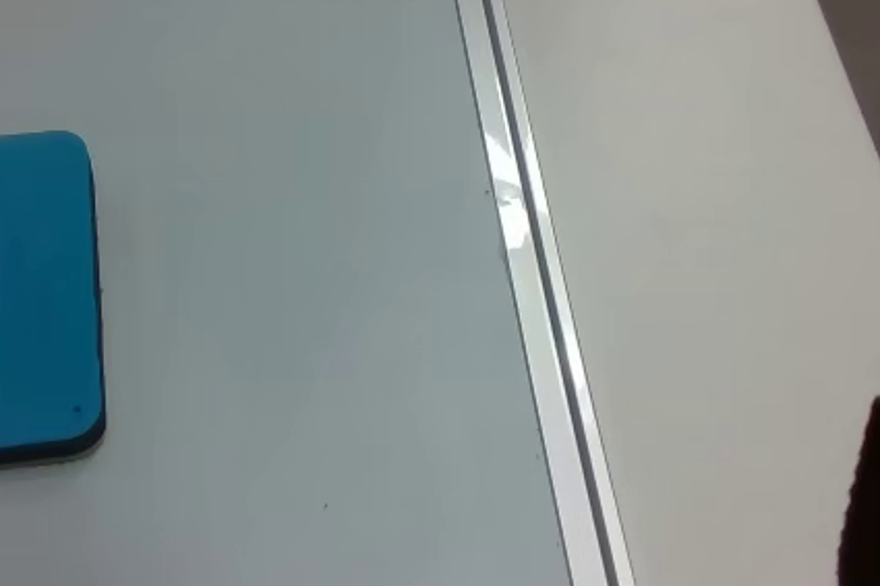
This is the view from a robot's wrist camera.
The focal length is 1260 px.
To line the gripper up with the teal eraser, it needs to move 3 inches to the left.
